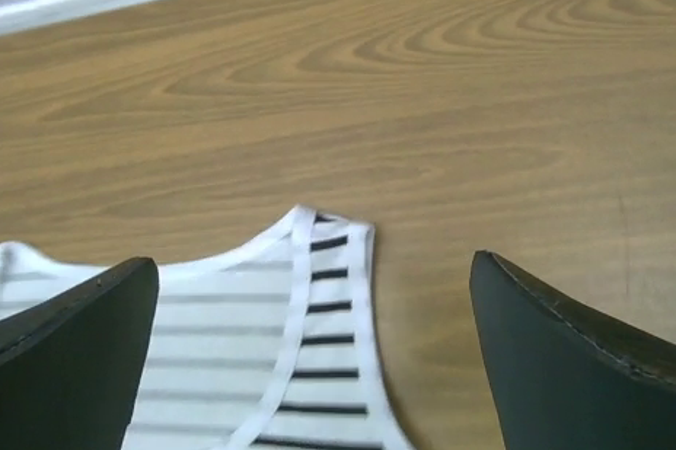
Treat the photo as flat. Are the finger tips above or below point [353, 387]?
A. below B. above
B
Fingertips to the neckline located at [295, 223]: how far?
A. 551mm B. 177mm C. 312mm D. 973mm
B
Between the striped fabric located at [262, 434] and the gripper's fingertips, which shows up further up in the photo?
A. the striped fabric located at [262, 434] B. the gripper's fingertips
B
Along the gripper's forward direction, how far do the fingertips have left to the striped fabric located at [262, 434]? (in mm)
19mm
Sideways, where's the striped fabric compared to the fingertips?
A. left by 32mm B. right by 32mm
A
